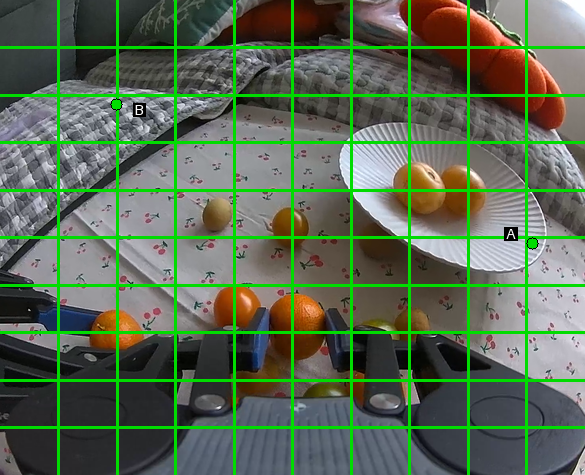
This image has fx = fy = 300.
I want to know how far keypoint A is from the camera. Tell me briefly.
Somewhere near 19.3 cm.
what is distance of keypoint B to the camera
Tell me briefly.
31.3 cm or so.
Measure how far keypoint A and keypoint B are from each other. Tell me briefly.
Roughly 48.7 cm.
